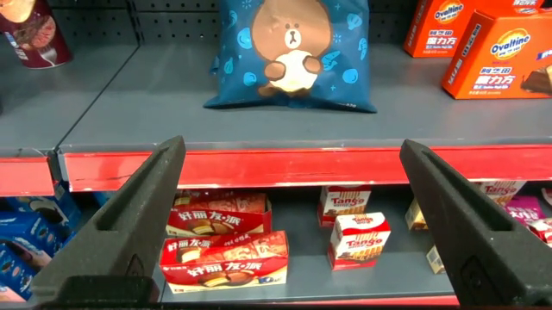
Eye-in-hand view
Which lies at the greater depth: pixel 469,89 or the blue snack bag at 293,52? pixel 469,89
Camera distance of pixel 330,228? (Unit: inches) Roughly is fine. 27 inches
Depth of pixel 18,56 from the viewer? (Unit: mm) 410 millimeters
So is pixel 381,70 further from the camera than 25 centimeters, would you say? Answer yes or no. yes
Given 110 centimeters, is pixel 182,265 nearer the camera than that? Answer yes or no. yes
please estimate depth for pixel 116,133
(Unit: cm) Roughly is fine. 30 centimeters
